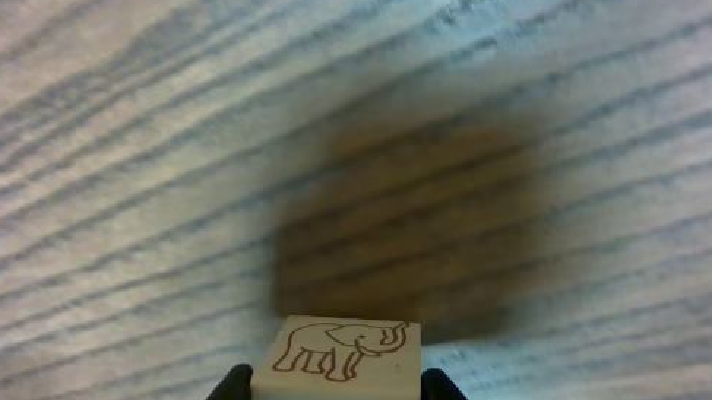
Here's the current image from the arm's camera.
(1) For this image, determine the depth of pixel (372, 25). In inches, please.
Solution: 3.9 in
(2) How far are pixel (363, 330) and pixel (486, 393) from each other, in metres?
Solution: 0.033 m
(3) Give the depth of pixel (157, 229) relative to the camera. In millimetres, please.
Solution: 113 mm
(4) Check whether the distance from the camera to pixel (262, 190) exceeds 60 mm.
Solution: yes
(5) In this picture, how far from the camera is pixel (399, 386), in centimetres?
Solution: 8.1 cm
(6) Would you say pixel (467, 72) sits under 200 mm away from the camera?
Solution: yes
